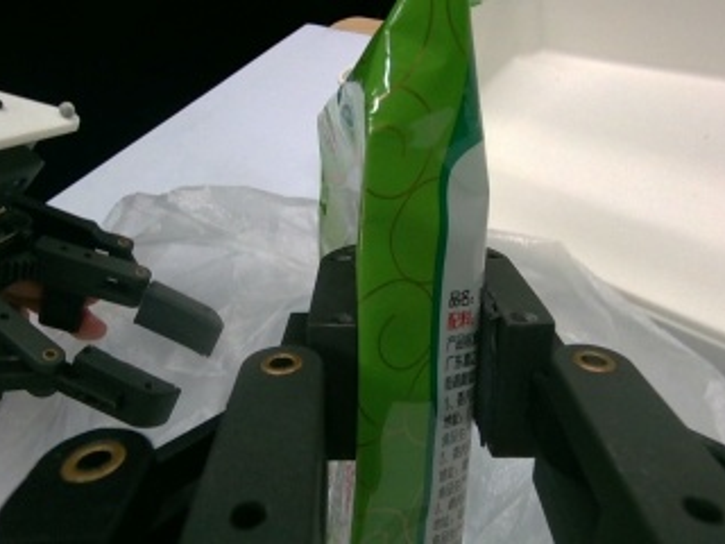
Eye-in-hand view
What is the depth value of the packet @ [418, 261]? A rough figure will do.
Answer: 8cm
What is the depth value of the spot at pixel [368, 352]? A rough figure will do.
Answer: 8cm
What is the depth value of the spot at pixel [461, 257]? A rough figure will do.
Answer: 8cm
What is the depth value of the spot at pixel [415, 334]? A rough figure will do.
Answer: 8cm
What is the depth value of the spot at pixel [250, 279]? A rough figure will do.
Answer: 27cm
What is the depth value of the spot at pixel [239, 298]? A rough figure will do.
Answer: 27cm
